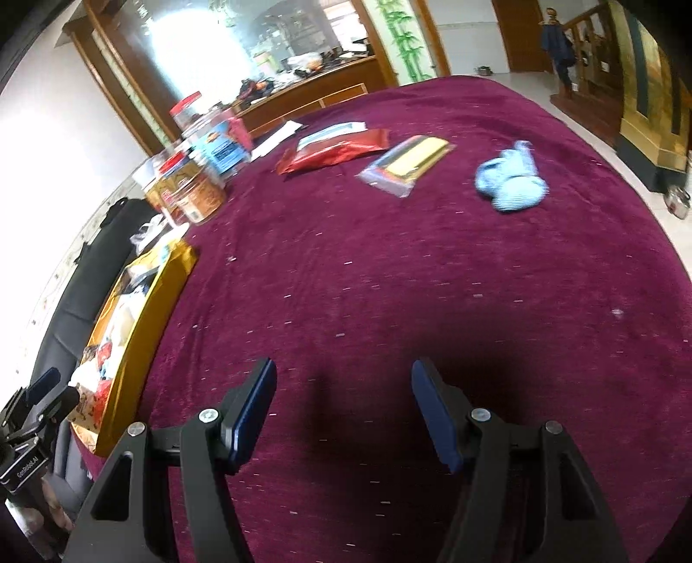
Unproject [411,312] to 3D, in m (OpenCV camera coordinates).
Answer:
(0.043, 0.014, 0.167)

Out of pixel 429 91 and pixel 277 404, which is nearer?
pixel 277 404

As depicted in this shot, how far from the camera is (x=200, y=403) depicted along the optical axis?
186 millimetres

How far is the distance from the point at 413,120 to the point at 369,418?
0.429 meters

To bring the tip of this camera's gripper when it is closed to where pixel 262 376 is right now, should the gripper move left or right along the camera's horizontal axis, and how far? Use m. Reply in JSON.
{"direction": "left", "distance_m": 0.034}

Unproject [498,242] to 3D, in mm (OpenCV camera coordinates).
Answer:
(112, -35, 170)

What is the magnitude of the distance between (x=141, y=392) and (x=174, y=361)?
0.232ft

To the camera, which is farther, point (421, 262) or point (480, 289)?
point (421, 262)

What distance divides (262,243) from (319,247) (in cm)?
8.5

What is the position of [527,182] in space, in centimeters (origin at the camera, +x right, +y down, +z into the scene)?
(14.3, -8.4, 15.9)

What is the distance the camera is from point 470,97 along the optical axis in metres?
0.350

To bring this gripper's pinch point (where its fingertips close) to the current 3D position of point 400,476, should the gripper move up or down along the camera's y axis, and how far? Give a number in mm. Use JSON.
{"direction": "down", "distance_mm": 58}

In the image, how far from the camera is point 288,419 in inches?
6.04

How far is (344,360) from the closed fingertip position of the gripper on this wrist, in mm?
37

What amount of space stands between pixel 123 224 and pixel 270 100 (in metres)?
1.030

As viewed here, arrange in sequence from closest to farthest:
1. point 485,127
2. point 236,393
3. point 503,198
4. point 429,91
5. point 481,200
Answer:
point 236,393 → point 503,198 → point 481,200 → point 485,127 → point 429,91

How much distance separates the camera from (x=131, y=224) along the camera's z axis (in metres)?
1.103

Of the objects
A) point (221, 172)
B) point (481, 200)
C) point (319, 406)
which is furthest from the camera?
point (221, 172)

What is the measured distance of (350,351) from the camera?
16.8 centimetres

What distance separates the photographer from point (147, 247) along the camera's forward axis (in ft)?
1.662

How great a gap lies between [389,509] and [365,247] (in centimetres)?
19.0

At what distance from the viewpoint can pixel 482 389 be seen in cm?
12.1

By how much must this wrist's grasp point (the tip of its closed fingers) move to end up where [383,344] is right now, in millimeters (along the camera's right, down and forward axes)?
(23, -3, 32)

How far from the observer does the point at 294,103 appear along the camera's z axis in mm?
980

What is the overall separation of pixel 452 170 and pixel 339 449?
26.7 cm

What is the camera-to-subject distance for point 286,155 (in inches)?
14.96

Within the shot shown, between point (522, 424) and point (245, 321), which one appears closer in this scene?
point (522, 424)
